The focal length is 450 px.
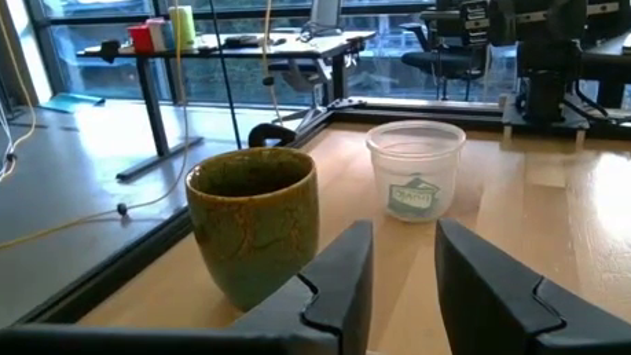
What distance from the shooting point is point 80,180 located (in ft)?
9.420

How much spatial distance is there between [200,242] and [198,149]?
2.866m

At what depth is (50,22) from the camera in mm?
4044

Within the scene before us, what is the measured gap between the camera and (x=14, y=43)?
4.048 meters

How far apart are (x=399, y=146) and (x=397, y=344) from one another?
260 mm

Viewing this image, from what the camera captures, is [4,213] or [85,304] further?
[4,213]

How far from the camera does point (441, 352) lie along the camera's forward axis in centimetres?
30.0

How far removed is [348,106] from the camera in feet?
2.818

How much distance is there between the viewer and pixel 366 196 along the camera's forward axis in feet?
1.718

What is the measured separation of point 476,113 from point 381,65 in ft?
7.604

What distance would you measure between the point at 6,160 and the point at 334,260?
12.822ft

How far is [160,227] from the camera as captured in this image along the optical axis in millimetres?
464

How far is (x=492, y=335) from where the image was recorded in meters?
0.066

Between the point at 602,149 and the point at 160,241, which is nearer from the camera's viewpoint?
the point at 160,241

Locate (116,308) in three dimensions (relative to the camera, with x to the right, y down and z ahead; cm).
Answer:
(-15.9, 10.5, 37.3)

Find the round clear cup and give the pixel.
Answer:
[417, 171]

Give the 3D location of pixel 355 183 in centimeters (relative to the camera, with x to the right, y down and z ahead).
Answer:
(5.1, 0.7, 55.8)

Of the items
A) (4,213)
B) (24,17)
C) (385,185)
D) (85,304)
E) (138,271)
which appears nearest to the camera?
(85,304)
